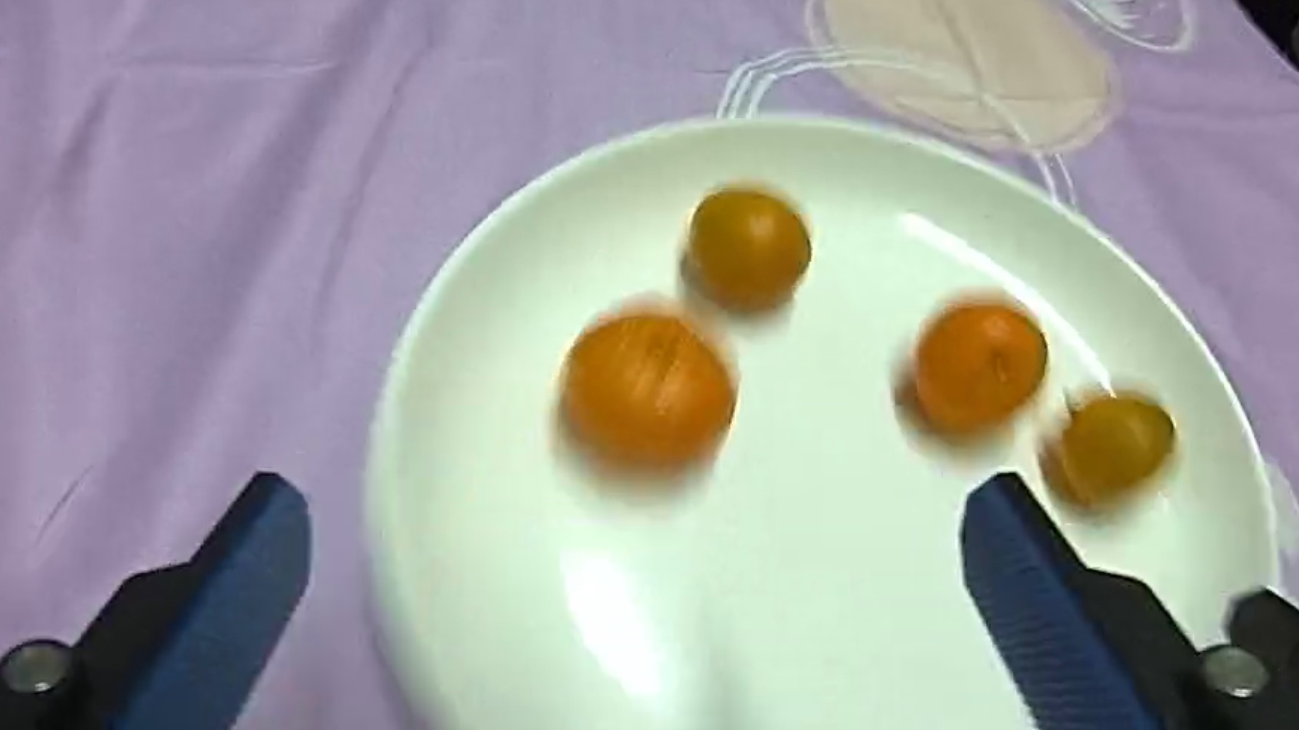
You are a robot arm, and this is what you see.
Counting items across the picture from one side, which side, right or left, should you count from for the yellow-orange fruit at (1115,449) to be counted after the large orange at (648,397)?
left
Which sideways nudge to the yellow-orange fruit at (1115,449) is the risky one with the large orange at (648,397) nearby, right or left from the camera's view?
left
